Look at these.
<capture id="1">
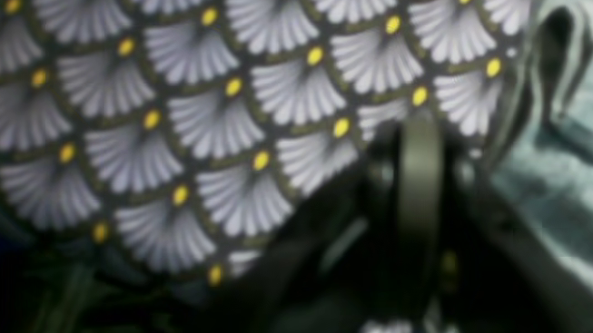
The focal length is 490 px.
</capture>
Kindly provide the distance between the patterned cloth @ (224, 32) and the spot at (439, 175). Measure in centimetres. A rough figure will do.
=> 11 cm.
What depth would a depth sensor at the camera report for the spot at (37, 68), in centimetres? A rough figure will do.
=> 19 cm.
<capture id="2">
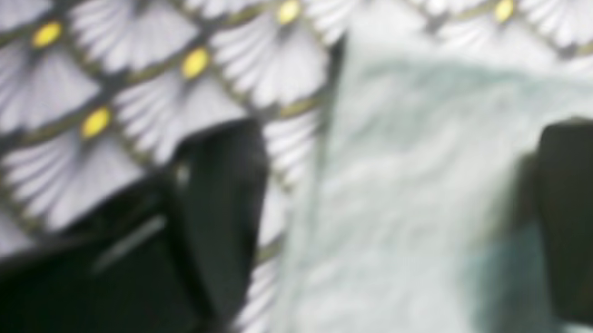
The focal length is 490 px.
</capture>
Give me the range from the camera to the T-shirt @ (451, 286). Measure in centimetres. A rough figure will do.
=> 12 cm.
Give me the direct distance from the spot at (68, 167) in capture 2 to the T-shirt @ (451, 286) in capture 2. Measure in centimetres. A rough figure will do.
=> 10 cm.
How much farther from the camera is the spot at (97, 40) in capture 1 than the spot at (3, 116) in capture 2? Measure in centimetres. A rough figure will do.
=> 4 cm.
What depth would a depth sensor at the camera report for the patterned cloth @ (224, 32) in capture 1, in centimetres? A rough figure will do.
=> 18 cm.
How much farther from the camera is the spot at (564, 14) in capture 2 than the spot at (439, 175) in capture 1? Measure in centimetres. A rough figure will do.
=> 4 cm.
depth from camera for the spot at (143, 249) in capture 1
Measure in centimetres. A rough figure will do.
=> 17 cm.
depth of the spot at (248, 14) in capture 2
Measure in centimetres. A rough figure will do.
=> 14 cm.
